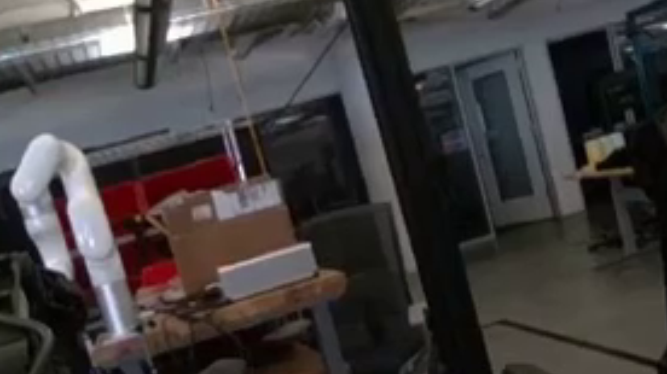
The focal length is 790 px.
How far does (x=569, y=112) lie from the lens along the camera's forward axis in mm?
5953

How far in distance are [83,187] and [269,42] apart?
367.8 centimetres

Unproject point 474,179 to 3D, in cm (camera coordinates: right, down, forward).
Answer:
(105.6, -4.5, 594.9)

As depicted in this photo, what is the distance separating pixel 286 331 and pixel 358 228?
794mm

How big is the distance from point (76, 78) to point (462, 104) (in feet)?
9.190

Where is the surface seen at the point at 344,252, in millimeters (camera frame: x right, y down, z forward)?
(42, 272, 3223)

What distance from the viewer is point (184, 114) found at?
5539 millimetres

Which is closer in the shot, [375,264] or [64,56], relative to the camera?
[375,264]

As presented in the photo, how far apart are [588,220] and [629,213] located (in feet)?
0.986

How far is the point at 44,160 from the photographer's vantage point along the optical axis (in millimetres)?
2238

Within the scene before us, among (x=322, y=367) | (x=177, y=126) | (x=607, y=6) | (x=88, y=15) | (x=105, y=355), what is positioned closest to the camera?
(x=105, y=355)

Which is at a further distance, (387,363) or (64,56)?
(64,56)

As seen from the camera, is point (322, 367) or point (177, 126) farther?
point (177, 126)

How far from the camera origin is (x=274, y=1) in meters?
5.332

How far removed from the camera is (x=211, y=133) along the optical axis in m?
5.243

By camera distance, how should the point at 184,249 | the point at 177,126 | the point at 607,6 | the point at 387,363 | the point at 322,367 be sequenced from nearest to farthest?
the point at 322,367 → the point at 184,249 → the point at 387,363 → the point at 177,126 → the point at 607,6

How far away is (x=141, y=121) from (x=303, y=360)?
11.065 ft

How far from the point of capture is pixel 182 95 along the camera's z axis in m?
5.573

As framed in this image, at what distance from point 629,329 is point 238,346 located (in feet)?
8.925

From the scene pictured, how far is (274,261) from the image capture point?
2.379 meters

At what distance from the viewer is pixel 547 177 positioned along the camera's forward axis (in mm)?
5885

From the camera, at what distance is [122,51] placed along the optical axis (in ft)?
17.204

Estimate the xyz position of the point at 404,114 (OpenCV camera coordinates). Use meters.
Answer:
(0.066, -0.066, 0.742)
